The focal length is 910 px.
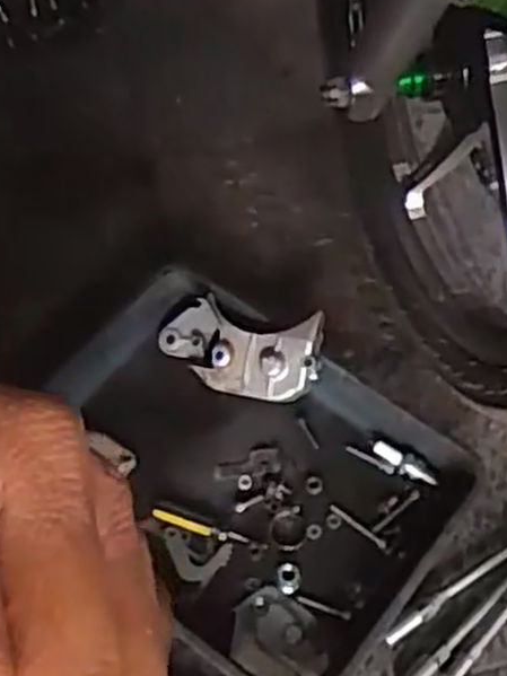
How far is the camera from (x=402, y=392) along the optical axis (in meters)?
0.846

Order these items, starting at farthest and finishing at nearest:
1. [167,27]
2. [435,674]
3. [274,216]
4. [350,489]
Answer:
[167,27] > [274,216] > [350,489] > [435,674]

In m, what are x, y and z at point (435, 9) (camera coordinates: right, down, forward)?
(0.106, -0.192, 0.535)

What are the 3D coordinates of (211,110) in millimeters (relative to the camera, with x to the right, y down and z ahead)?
(-48, -262, 1043)

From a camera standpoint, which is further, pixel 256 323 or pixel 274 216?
pixel 274 216

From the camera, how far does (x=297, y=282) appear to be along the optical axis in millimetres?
914

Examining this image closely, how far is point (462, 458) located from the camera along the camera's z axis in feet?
2.539

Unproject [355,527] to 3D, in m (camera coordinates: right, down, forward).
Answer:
(0.086, 0.160, 0.764)

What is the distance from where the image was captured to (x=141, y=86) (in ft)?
3.333

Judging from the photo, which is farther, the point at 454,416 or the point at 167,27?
the point at 167,27

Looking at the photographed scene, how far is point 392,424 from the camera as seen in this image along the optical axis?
0.795 metres

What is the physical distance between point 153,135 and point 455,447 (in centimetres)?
49.6

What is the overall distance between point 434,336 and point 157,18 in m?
0.523

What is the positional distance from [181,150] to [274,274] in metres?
0.200

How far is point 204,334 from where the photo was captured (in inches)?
32.79

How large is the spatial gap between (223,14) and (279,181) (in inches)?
9.98

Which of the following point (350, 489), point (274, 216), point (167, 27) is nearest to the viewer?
point (350, 489)

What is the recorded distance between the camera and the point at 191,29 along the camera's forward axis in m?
1.066

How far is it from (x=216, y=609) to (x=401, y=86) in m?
0.430

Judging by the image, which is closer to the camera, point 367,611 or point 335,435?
point 367,611

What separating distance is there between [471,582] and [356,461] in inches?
5.46

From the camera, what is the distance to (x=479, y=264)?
93.6 cm

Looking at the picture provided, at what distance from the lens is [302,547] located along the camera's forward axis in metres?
0.751
